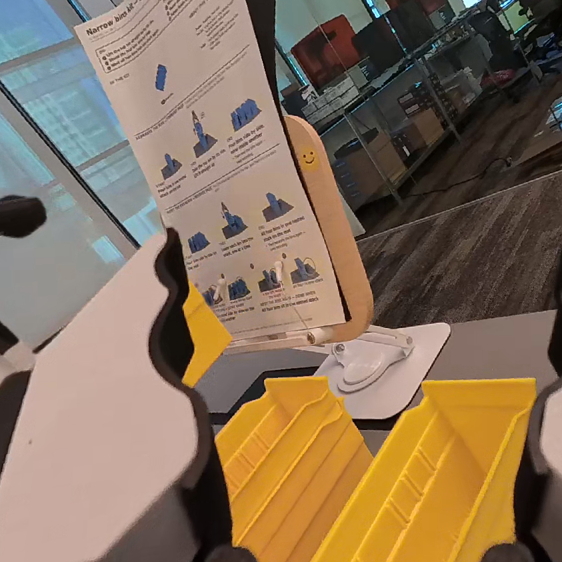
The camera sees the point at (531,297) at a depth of 1.90 m.
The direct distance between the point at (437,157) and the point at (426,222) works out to 1.60 m.
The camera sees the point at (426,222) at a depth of 3.41 m.
